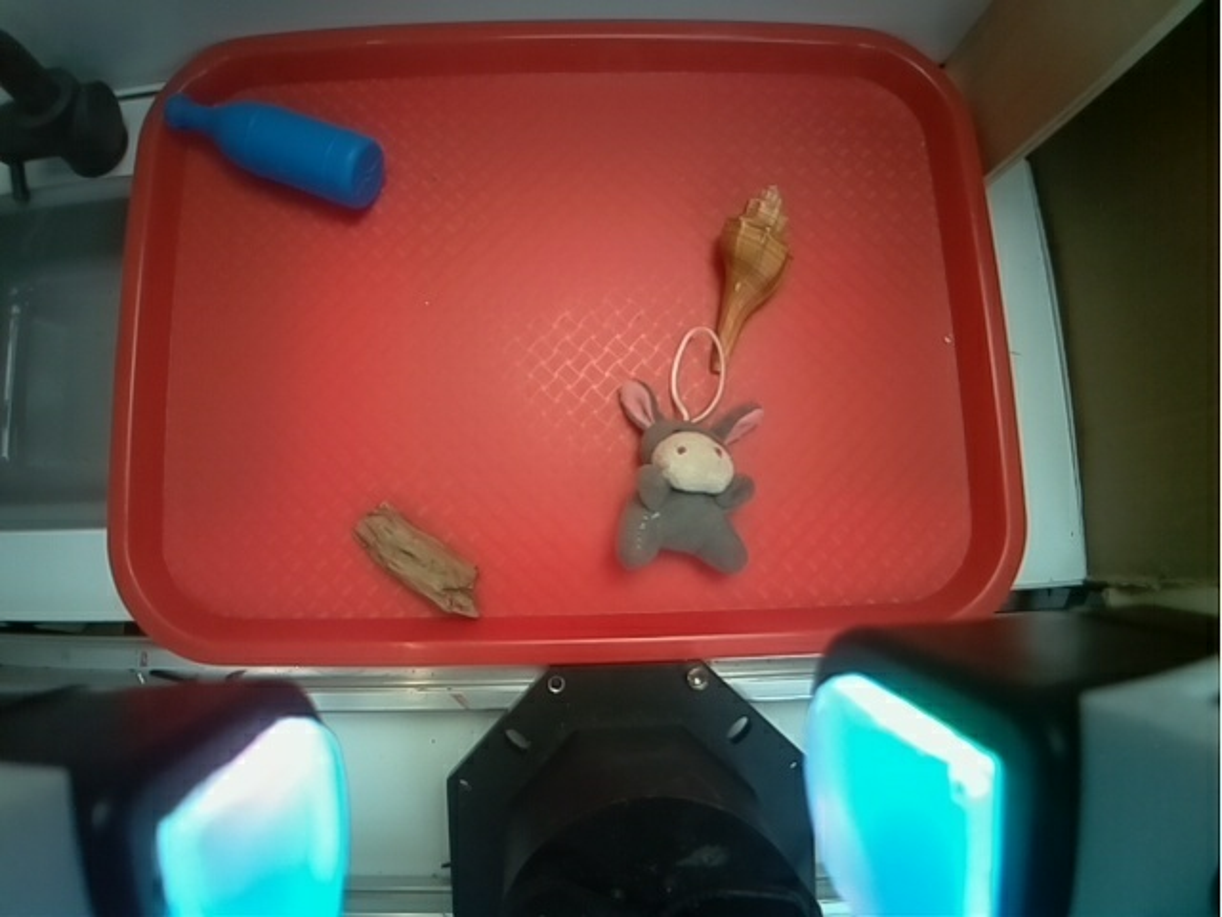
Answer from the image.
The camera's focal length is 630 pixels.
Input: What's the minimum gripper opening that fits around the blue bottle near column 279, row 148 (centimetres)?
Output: 3cm
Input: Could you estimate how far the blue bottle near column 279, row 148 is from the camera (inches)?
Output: 11in
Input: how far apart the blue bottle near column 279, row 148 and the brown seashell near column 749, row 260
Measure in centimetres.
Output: 22cm
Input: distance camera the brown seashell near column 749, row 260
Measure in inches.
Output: 11in
